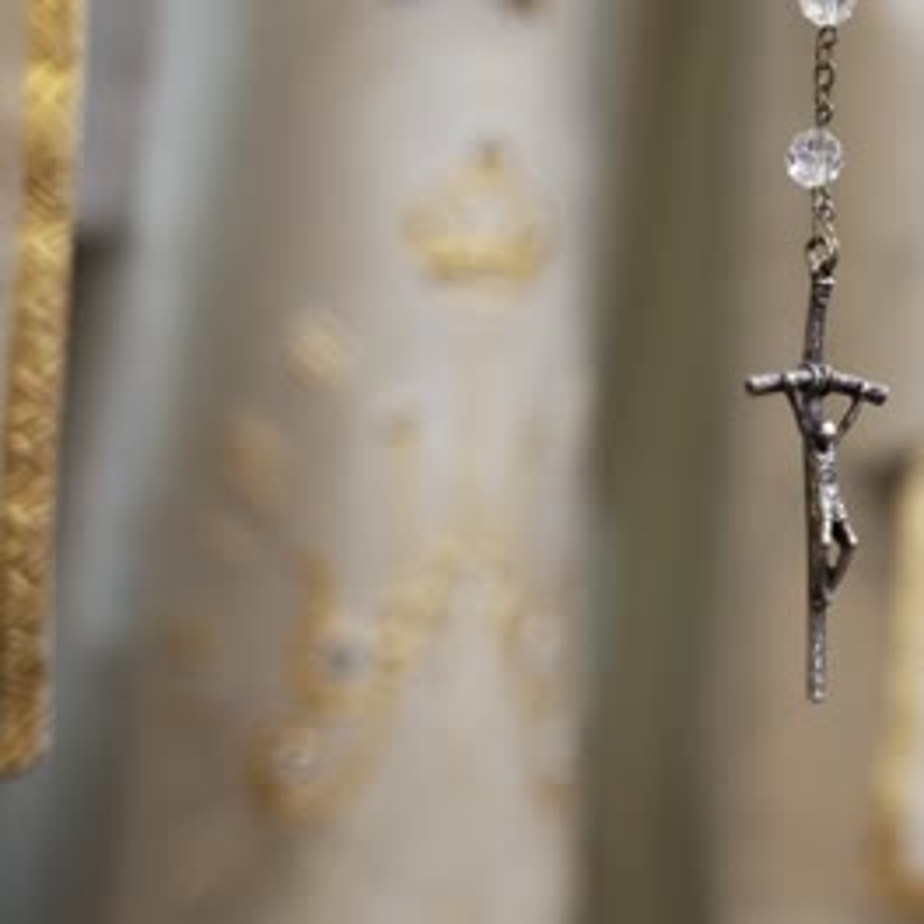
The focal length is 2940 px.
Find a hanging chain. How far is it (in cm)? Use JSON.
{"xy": [824, 117], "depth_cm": 31.3}
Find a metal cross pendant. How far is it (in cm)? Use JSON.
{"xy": [820, 460], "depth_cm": 30.7}
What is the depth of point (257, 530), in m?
0.423
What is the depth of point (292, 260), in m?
0.425
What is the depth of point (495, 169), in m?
0.436
